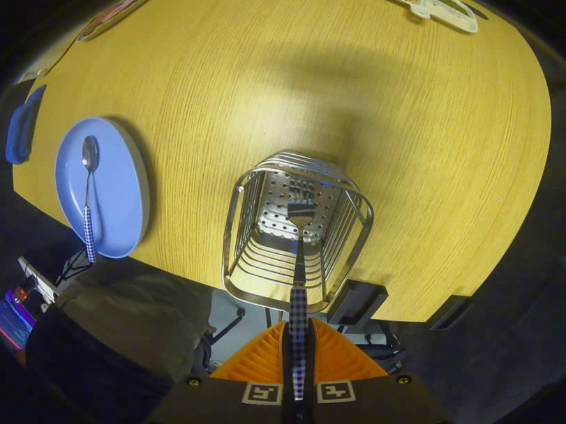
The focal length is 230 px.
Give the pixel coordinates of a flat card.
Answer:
(117, 12)

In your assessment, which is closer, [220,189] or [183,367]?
[220,189]

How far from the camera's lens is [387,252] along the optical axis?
0.236 metres

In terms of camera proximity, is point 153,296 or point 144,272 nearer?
point 153,296

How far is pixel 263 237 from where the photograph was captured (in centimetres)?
22.8

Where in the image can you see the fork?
[299, 263]

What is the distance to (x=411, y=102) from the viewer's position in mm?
168

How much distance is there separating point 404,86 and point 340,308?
299 mm

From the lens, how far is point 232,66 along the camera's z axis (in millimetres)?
175

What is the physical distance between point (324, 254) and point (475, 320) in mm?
314

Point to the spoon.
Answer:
[88, 194]

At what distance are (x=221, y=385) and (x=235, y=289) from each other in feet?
0.318

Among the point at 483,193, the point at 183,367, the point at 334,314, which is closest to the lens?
the point at 483,193

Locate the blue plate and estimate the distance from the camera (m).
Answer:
(124, 187), 0.237 m

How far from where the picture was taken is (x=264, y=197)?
0.215 m

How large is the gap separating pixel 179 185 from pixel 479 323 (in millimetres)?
494

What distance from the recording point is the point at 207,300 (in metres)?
0.539

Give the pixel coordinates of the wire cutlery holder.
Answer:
(239, 201)

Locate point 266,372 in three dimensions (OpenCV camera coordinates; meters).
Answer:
(-0.009, 0.078, 0.075)

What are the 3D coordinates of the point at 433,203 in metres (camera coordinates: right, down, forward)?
(0.158, -0.013, 0.205)

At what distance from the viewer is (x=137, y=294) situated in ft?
1.235

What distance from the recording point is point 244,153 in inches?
8.38
